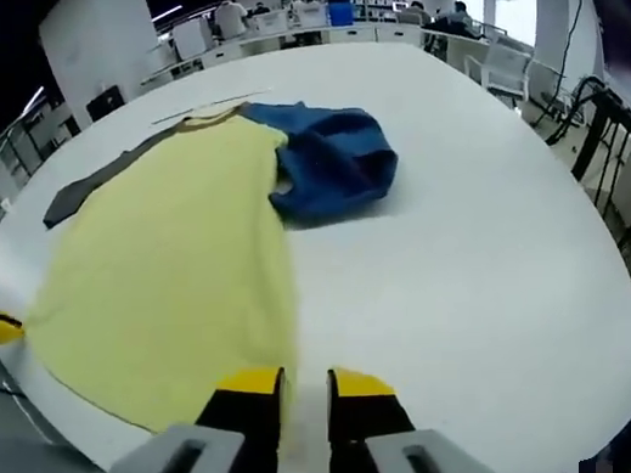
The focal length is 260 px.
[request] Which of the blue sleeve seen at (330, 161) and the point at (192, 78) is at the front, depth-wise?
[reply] It's the blue sleeve seen at (330, 161).
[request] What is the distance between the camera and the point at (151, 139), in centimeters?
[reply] Roughly 37.4 cm from the viewpoint.
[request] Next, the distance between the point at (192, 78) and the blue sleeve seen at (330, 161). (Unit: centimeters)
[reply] That's roughly 86.8 cm.
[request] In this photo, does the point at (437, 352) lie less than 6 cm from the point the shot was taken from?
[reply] no
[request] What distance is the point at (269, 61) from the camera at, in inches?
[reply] It's about 25.4 in away.
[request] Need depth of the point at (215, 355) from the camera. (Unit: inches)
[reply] Roughly 5.4 in from the viewpoint.
